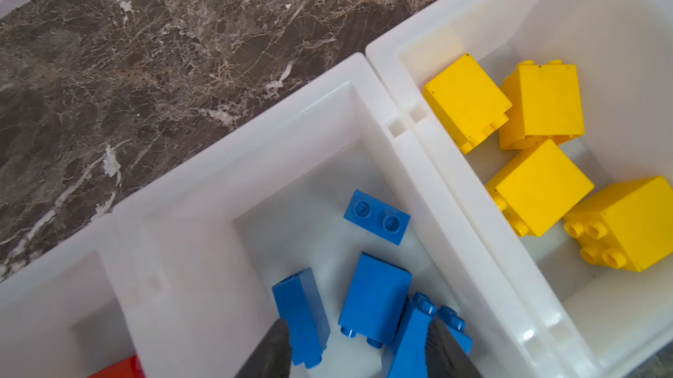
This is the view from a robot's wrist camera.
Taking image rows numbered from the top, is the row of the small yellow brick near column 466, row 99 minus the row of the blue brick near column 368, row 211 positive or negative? negative
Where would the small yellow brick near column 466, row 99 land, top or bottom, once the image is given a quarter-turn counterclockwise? top
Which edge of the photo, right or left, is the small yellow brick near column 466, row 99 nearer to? right
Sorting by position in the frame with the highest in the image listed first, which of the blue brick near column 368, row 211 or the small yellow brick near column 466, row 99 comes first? the small yellow brick
